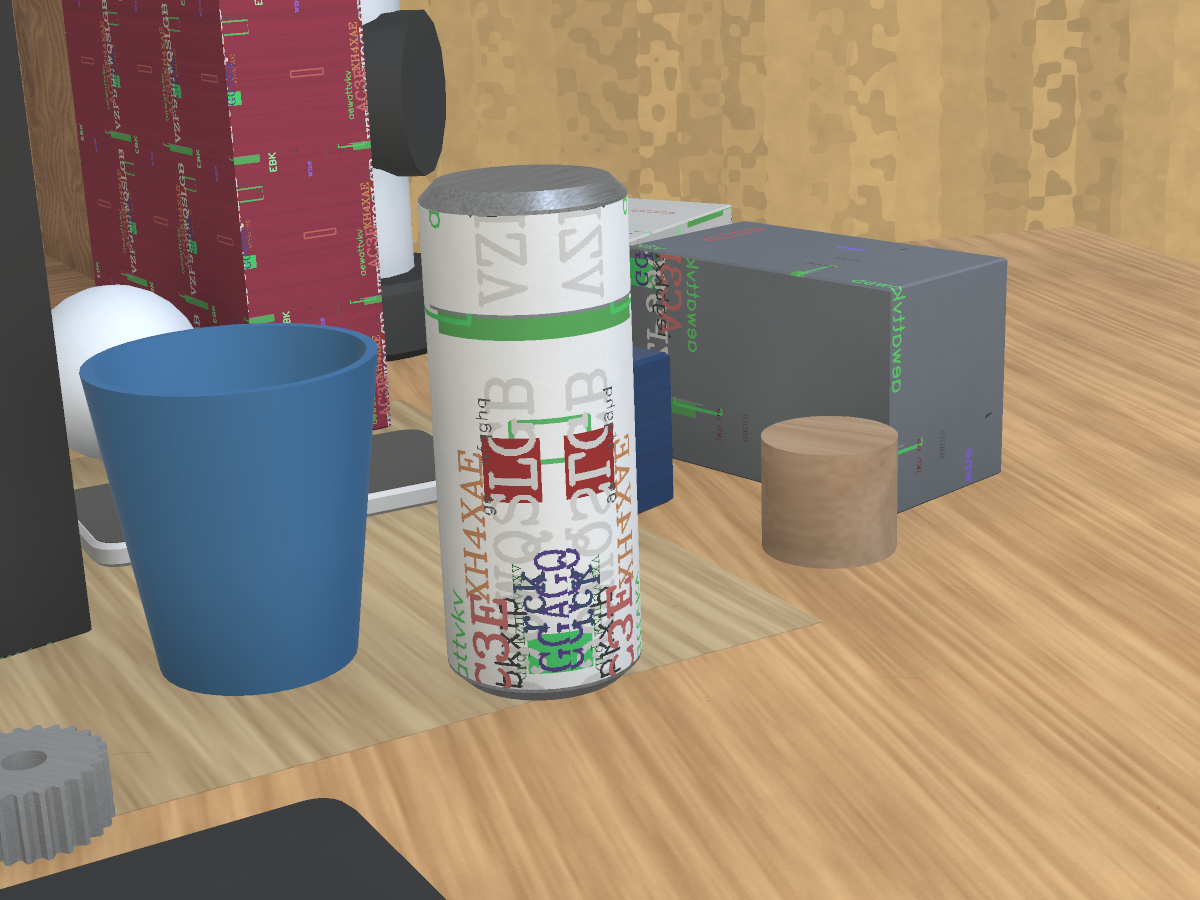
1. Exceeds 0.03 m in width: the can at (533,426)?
Yes.
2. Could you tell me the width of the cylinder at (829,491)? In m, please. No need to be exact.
~0.04 m.
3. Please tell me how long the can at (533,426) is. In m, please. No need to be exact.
~0.14 m.
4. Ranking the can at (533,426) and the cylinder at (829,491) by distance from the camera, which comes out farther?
The cylinder.
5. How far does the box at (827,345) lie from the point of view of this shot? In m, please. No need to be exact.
~0.61 m.
